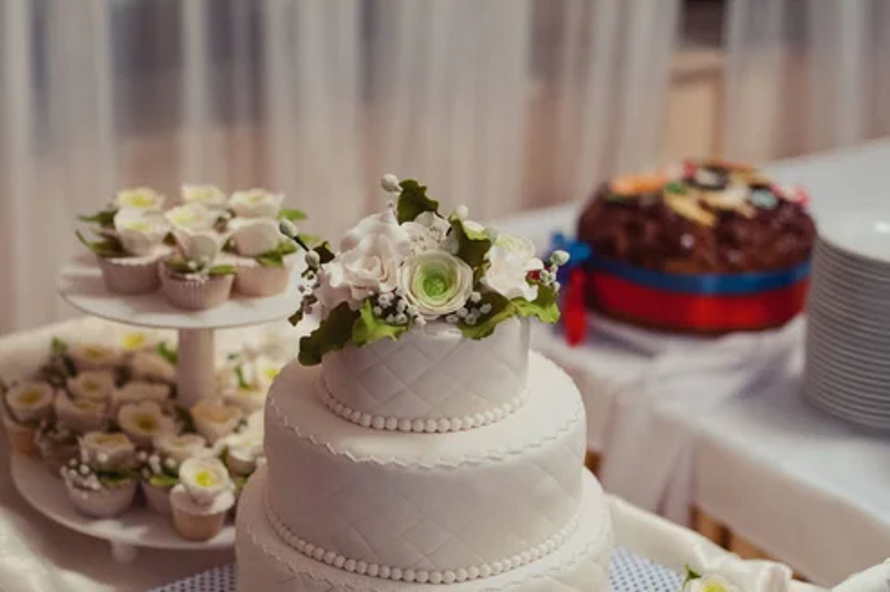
**the cupcake at pixel (129, 240) broader than 0.2 m
(yes/no)**
no

**Please tell me the depth of the cupcake at pixel (129, 240) as seen from the camera. [metres] A rough figure will do.**
roughly 1.8 m

**I'm trying to tell which is farther from the camera, the cupcake paper liner at pixel (195, 289) or the floral cake topper.**
the cupcake paper liner

